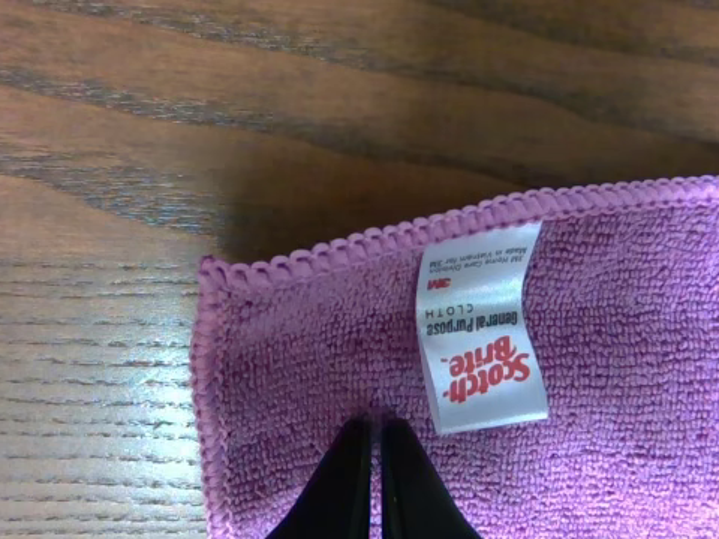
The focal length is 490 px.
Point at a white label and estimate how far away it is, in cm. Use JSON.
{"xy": [480, 366], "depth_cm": 8.9}
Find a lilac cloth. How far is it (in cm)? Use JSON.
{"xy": [686, 286], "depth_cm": 9.2}
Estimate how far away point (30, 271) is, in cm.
8.7
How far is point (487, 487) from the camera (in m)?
0.097
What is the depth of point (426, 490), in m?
0.065
